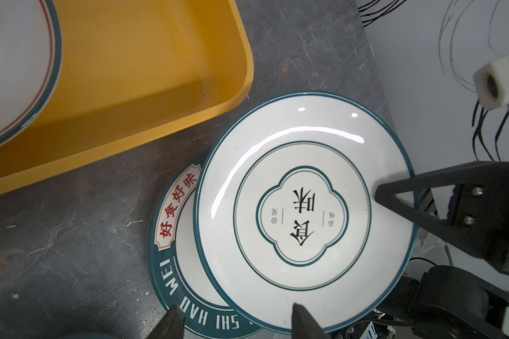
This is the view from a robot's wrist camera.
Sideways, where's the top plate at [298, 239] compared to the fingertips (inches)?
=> right by 2.4 inches
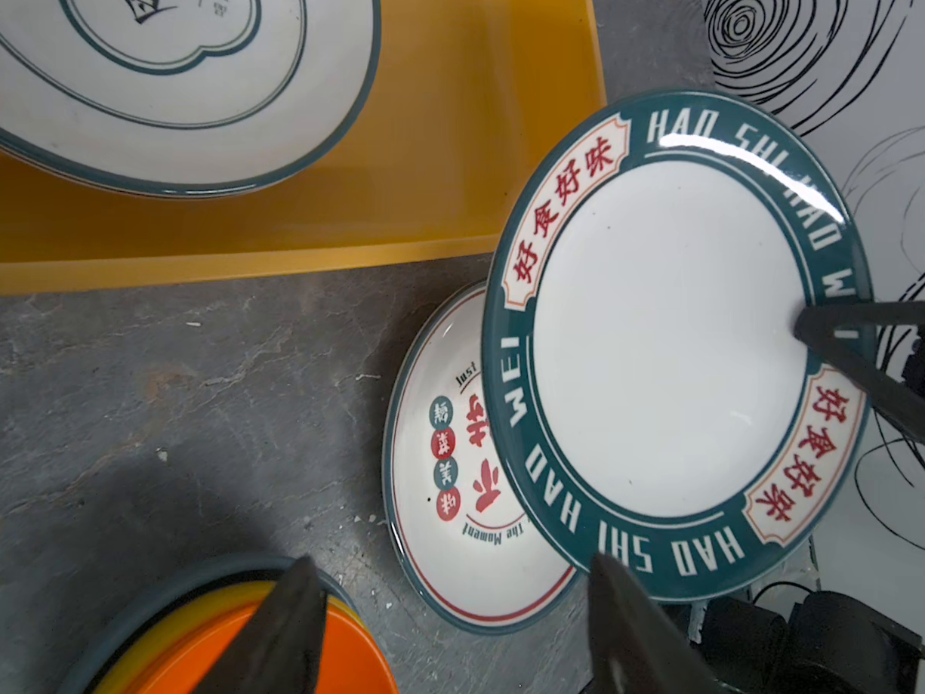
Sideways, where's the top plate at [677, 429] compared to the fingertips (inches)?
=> right by 4.0 inches
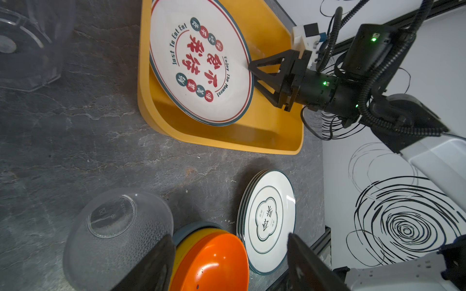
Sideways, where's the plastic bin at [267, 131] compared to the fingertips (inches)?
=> right by 3.8 inches
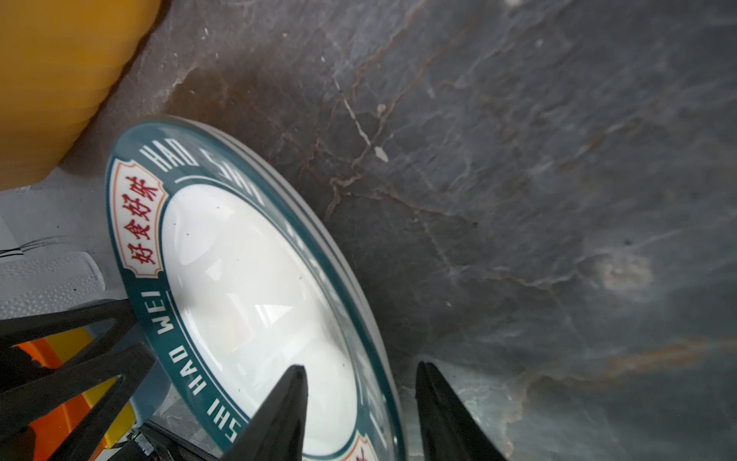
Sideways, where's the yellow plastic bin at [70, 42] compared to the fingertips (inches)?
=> left by 4.3 inches
